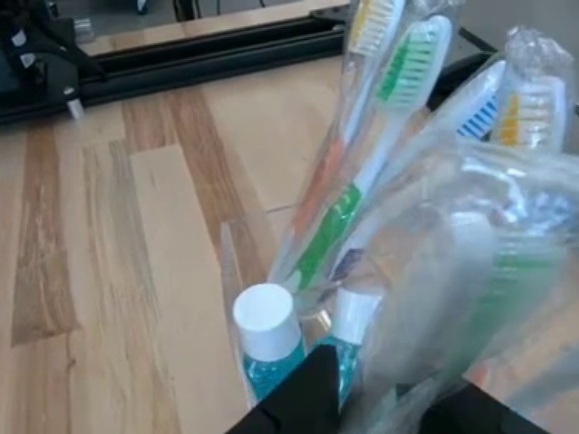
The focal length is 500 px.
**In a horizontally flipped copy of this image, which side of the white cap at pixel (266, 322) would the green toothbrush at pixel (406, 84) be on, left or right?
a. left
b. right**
a. left

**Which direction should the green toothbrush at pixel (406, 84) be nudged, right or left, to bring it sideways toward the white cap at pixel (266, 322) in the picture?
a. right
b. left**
b. left

